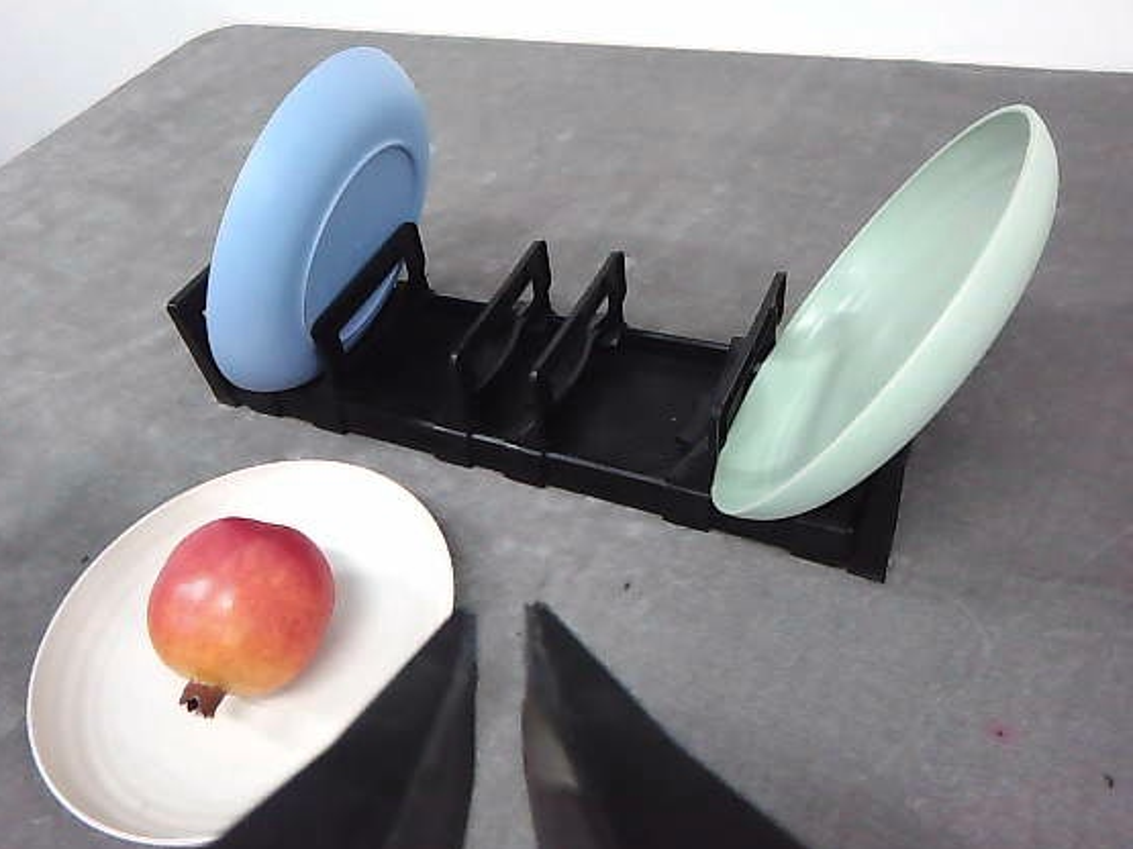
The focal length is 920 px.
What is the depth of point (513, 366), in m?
0.53
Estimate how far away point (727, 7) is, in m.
0.77
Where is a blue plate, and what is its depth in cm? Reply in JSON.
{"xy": [337, 166], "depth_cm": 45.6}
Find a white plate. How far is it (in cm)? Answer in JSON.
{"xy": [145, 772], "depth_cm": 40.7}
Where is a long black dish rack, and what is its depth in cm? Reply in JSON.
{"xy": [590, 405], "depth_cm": 52.0}
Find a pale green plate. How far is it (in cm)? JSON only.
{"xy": [913, 303], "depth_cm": 42.5}
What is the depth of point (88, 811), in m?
0.38
